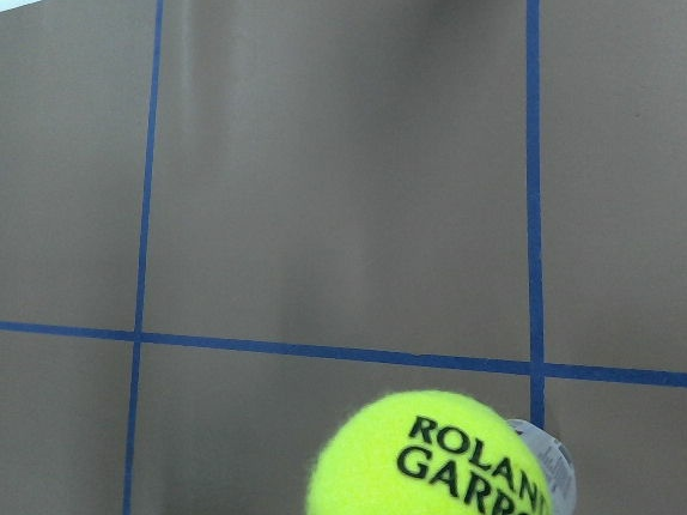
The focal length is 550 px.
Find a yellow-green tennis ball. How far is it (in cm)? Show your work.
Pixel: (429, 462)
Edges: (316, 462), (536, 462)
Size in pixels = 536 - 316 = 220 px
True size: about 5.8 cm
Depth = focal length * true size / size in pixels = 550 * 5.8 / 220 = 14.5 cm
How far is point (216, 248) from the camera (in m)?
0.542
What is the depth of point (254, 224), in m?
0.526
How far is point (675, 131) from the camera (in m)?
0.390
